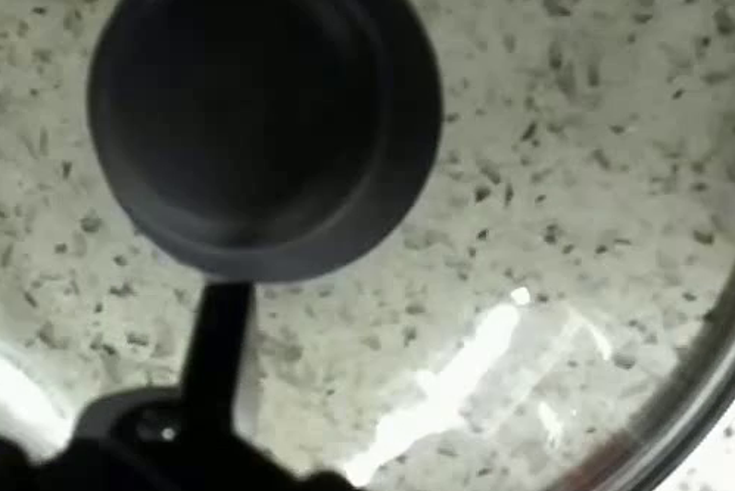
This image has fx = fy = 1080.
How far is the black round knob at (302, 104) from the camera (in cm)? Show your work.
True span: about 5.2 cm
Edge pixels: (87, 104), (441, 104)
Span in the image = 441 - 87 = 354 px
Depth = focal length * true span / span in the image = 1080 * 5.2 / 354 = 15.9 cm
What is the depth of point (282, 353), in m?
0.21
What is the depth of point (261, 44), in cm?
15.0
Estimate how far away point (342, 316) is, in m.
0.21
